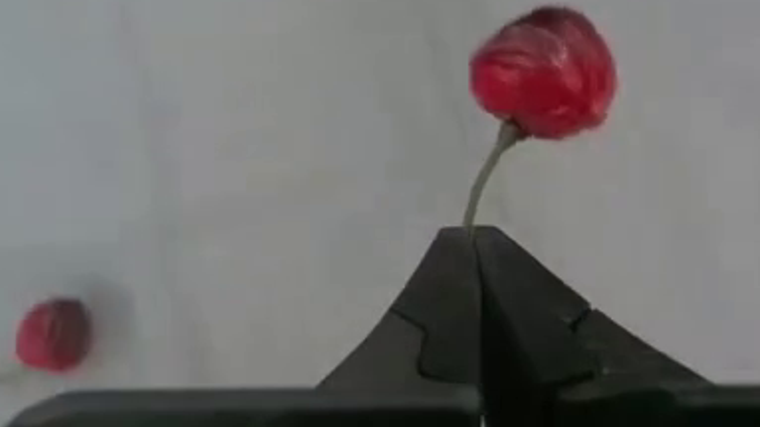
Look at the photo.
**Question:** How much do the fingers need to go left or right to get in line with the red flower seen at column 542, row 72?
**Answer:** right: 1.1 centimeters

